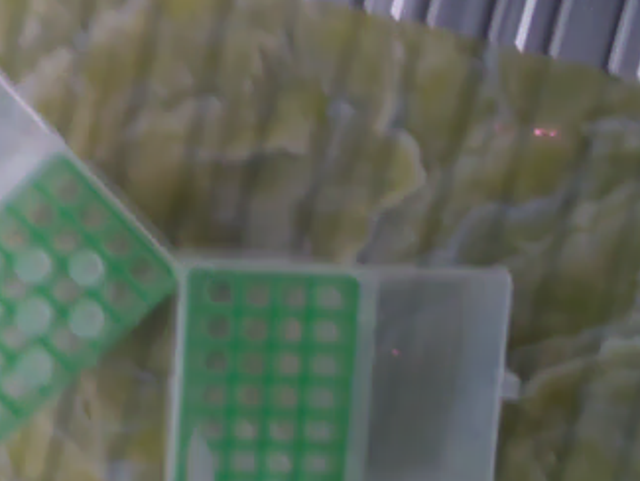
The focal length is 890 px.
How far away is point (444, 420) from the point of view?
0.54 meters

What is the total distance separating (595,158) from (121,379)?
1.085 feet

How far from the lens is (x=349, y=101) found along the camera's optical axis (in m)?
0.56

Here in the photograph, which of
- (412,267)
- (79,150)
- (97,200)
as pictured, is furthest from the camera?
(412,267)

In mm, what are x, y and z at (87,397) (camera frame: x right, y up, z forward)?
(-147, -100, 552)

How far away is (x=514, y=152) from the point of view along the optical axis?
1.899ft

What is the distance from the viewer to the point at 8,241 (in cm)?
40.2

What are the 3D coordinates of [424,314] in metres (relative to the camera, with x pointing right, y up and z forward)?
(0.064, -0.046, 0.557)

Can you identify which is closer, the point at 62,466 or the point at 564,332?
the point at 62,466

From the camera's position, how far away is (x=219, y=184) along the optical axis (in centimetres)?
55.3

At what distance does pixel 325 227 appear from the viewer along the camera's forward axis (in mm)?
565

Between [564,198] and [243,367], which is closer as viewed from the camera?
[243,367]

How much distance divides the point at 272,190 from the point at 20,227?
0.19m

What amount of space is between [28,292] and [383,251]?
244 millimetres

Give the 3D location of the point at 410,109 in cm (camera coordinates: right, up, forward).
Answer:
(5.6, 8.1, 56.6)

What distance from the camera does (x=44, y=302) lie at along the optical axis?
404 mm

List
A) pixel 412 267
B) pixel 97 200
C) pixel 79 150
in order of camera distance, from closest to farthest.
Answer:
pixel 97 200, pixel 79 150, pixel 412 267

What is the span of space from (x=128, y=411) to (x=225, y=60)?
22.9 cm

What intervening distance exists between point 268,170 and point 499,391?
0.622 ft

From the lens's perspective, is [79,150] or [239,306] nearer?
[239,306]

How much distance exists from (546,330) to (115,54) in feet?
1.06

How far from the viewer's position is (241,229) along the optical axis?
55.7 centimetres

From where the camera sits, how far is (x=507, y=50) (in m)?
0.57
